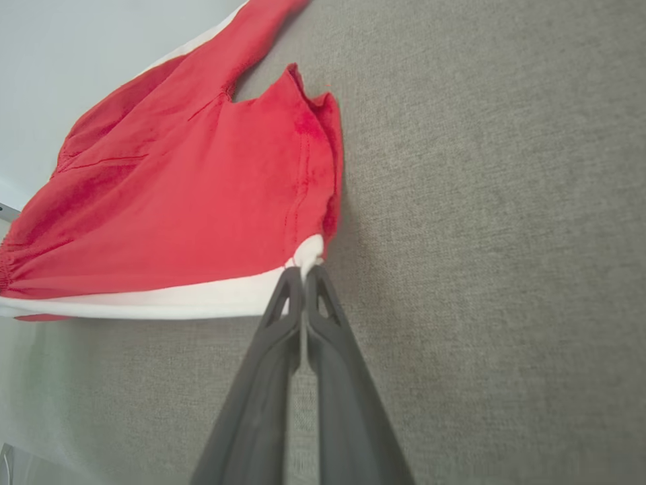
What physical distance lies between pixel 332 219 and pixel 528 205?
79 mm

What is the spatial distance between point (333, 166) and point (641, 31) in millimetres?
133

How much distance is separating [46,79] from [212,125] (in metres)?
0.666

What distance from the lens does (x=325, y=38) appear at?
240mm

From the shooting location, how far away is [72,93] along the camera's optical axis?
680 millimetres

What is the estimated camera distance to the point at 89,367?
22.5 centimetres

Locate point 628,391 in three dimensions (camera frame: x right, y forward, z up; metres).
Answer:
(0.085, 0.087, -0.041)

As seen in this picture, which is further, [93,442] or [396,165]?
[93,442]

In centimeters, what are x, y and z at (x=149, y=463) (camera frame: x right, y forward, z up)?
(-9.9, 17.4, -12.5)

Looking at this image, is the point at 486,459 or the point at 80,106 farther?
the point at 80,106

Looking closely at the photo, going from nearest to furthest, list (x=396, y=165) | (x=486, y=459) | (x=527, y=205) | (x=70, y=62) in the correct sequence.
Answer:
(x=486, y=459)
(x=527, y=205)
(x=396, y=165)
(x=70, y=62)

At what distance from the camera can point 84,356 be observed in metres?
0.233

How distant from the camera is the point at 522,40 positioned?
0.503 feet

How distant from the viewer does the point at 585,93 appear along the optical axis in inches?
5.07

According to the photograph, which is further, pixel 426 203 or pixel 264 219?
pixel 264 219

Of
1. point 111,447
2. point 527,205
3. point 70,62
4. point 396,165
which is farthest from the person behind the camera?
point 70,62

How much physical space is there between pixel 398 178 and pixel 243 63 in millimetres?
189

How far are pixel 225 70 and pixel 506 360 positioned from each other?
0.923 ft

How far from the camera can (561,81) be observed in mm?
135

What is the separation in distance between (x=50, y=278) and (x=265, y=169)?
213 millimetres

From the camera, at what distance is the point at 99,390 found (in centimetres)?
21.2

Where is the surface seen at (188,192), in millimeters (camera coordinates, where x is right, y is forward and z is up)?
(-93, 231, 35)

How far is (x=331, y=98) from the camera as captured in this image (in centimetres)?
19.9
